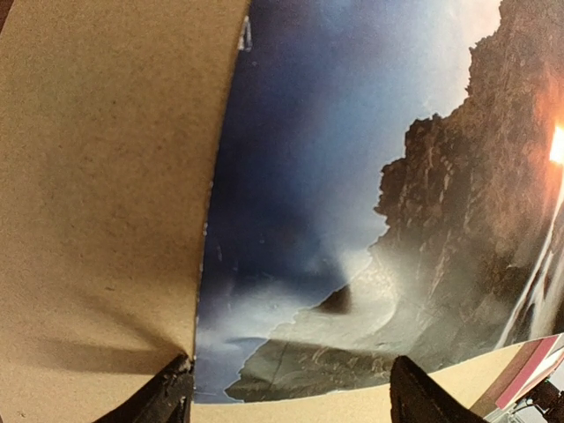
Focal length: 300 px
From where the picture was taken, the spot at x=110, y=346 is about 3.2 inches away.
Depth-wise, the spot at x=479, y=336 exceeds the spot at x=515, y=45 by 3.0 inches.
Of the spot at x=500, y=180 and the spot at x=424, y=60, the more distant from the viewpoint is the spot at x=500, y=180.
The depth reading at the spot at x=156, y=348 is 3.4 inches.
